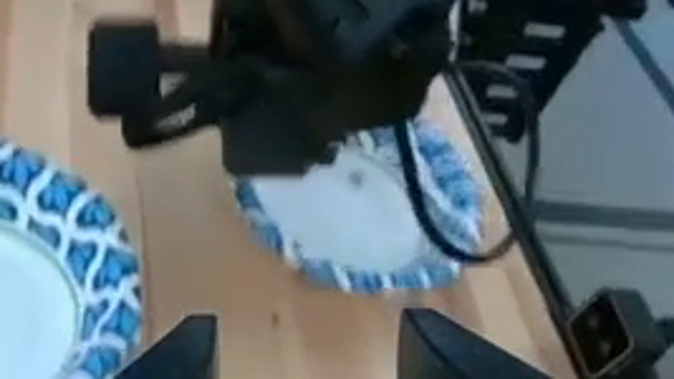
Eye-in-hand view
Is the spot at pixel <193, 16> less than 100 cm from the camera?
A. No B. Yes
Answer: B. Yes
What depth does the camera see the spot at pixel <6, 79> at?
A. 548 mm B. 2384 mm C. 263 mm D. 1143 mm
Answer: A. 548 mm
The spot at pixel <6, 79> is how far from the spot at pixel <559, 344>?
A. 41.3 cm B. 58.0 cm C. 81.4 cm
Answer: A. 41.3 cm
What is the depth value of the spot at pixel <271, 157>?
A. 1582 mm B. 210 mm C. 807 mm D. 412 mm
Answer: D. 412 mm
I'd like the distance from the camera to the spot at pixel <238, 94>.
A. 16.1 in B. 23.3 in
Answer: A. 16.1 in
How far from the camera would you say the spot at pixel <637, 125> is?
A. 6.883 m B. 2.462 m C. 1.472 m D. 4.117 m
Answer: B. 2.462 m
